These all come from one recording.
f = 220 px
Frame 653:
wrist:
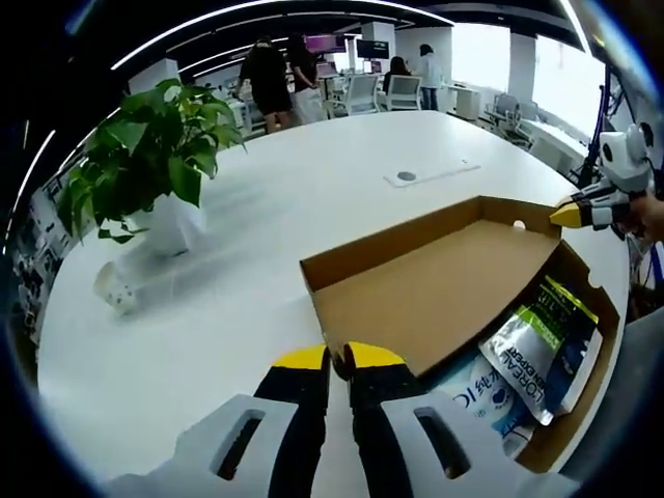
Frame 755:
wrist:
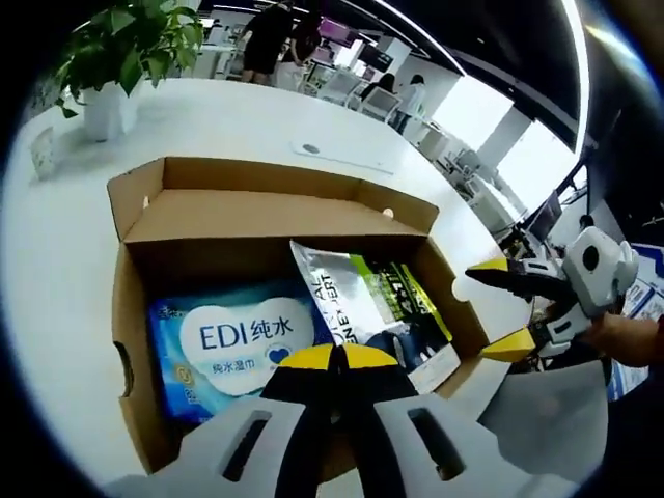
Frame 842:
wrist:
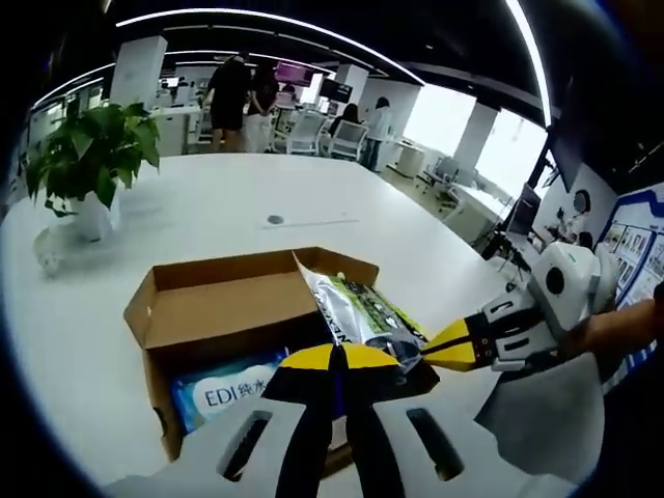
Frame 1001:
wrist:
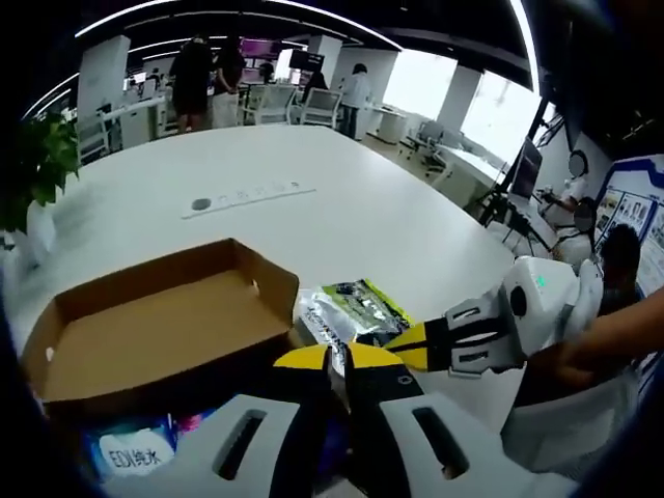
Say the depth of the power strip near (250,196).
40.6 cm

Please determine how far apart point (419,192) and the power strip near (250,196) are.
49.2 cm

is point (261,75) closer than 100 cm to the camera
no

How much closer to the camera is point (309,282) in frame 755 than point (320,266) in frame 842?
26.7 cm

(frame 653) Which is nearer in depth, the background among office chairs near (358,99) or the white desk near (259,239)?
the white desk

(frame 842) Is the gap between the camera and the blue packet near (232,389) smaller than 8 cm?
no

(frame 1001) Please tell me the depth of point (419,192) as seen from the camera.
63.9 cm

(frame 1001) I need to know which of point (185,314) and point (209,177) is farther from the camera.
point (209,177)

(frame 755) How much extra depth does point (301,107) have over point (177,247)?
54.2 cm

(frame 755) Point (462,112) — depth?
401.3 cm

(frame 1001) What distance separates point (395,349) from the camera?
19.3 cm

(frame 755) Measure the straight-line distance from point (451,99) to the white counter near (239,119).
595.6 cm

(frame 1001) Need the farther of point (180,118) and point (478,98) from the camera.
point (478,98)

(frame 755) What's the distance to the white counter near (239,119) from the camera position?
42.1 cm

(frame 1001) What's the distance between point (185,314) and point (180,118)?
270.1 cm

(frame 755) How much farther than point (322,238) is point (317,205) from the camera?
9.8 cm

